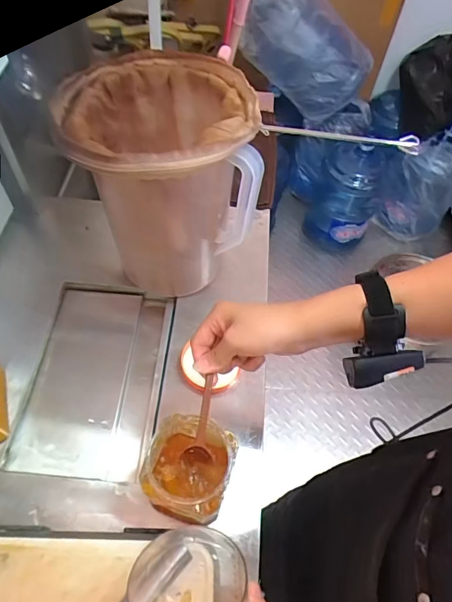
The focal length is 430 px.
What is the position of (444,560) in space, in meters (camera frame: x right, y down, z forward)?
(0.143, 0.170, 0.279)

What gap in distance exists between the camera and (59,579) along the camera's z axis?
0.441m

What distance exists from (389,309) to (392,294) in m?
0.014

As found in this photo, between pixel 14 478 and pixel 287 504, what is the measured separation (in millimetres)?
416

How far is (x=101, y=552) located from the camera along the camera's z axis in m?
0.456

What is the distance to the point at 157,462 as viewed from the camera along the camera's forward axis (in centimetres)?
47.2

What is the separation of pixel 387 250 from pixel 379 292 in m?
1.542

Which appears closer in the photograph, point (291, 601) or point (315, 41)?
point (291, 601)

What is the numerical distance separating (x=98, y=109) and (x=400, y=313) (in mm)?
404

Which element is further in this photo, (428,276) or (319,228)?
(319,228)

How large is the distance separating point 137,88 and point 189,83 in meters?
0.067

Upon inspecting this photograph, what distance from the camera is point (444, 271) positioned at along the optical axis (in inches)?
14.34

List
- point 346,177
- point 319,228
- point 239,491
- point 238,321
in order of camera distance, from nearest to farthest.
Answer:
point 238,321 < point 239,491 < point 346,177 < point 319,228

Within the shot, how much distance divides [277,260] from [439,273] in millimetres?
1345

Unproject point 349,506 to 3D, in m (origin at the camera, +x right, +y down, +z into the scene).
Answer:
(0.126, 0.212, 0.438)

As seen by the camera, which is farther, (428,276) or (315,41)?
(315,41)

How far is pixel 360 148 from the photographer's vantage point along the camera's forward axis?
145.2 centimetres

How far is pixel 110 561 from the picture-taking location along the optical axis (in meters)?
0.451

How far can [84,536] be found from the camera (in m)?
0.467

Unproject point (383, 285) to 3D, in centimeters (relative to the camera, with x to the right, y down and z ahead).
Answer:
(14.1, -1.4, 38.0)

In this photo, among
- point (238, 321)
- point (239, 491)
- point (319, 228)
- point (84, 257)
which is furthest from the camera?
point (319, 228)

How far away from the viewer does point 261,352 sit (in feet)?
1.294

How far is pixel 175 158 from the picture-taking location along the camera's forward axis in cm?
40.9
